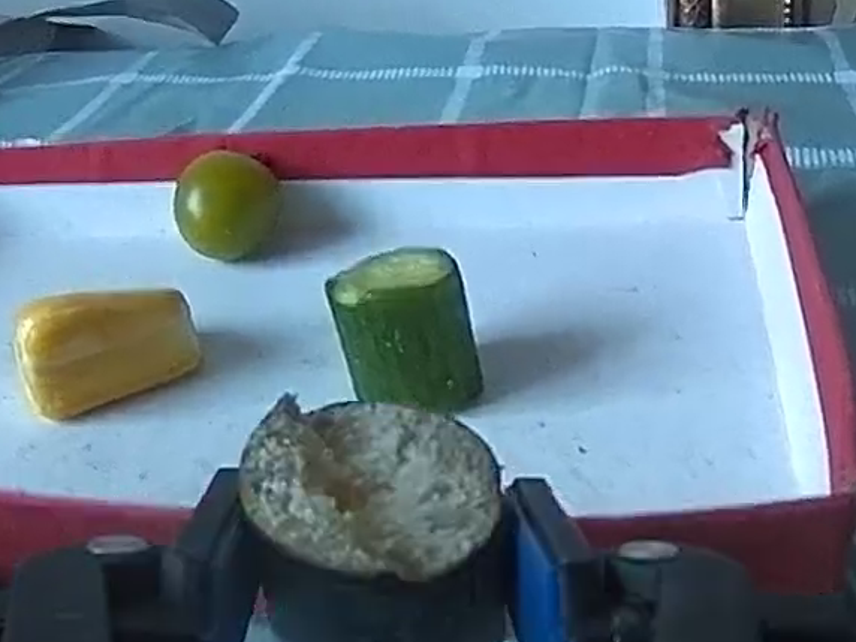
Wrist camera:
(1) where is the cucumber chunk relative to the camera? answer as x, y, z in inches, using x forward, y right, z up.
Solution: (10.3, 0.3, -0.9)
